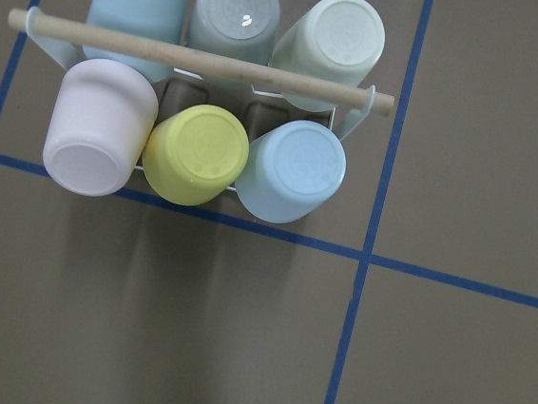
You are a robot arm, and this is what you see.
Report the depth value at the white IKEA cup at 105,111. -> Close to 30.0 cm.
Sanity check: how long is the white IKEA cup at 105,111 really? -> 9.9 cm, roughly.
